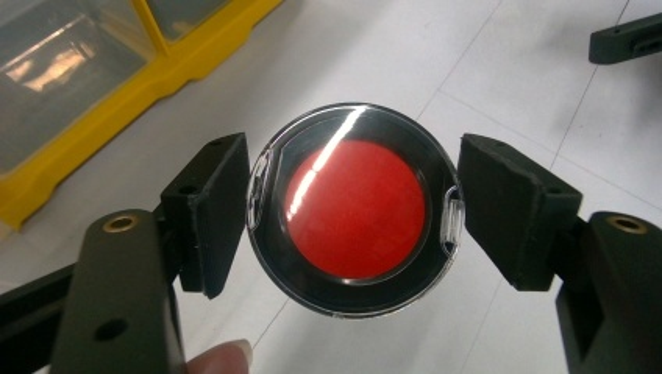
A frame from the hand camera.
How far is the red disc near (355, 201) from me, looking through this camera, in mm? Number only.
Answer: 89
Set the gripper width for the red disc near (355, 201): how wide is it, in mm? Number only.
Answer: 36
